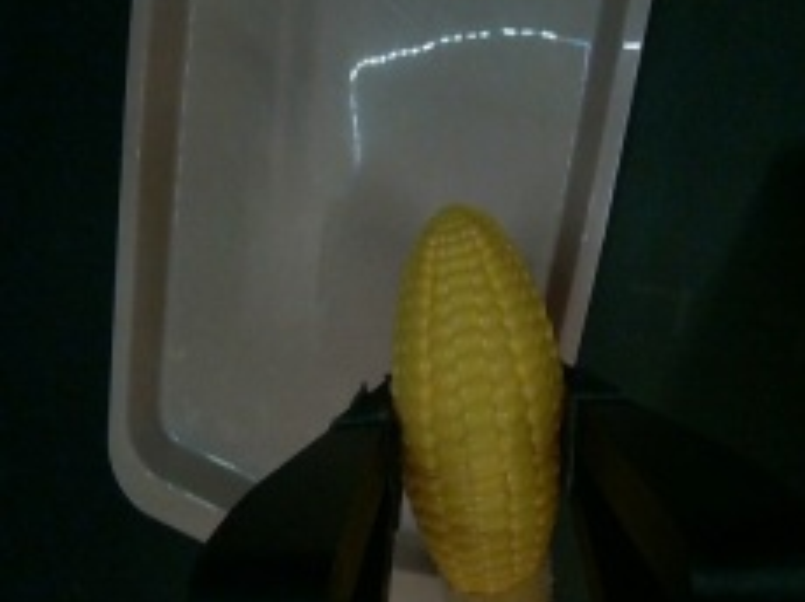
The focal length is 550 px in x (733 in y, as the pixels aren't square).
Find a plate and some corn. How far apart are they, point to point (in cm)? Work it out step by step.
Plate: pixel (299, 197), depth ≈ 18.4 cm
Corn: pixel (474, 407), depth ≈ 11.0 cm
Offset across the image ≈ 7.1 cm
Depth offset = 18.4 − 11.0 = 7.4 cm
Distance = √(offset across the image² + depth offset²) = √(7.1² + 7.4²) = 10.3 cm
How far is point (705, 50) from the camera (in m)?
0.164
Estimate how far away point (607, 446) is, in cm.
9.9
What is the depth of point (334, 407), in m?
0.192
